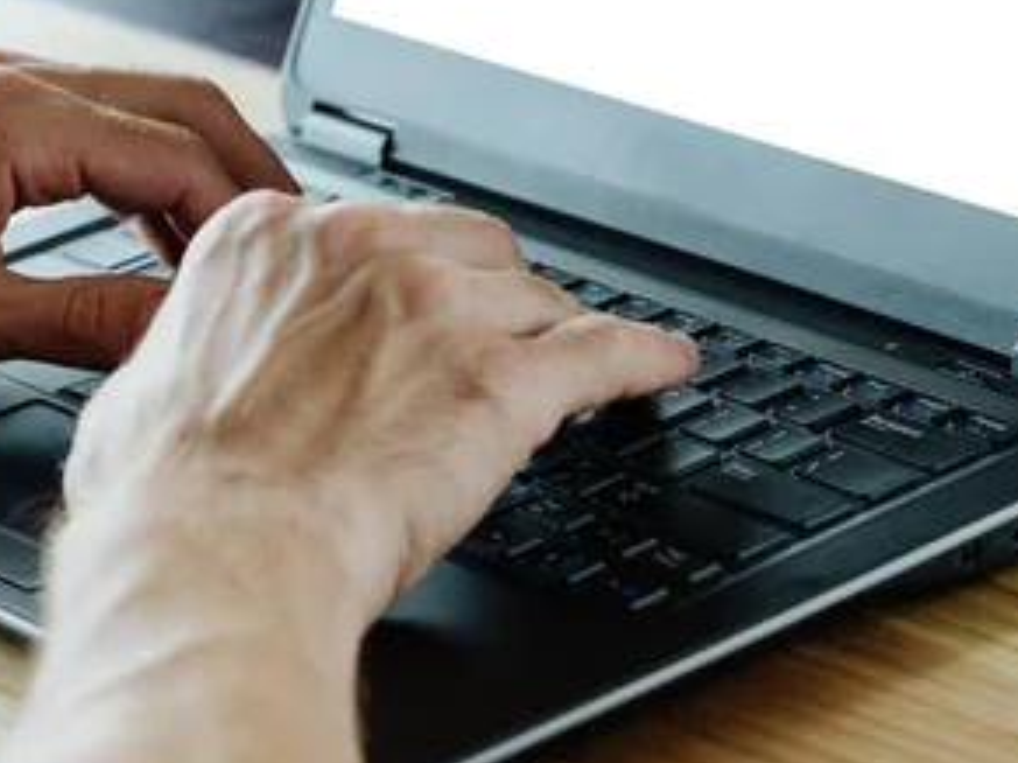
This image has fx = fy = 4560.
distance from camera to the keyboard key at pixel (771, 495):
0.849 m.
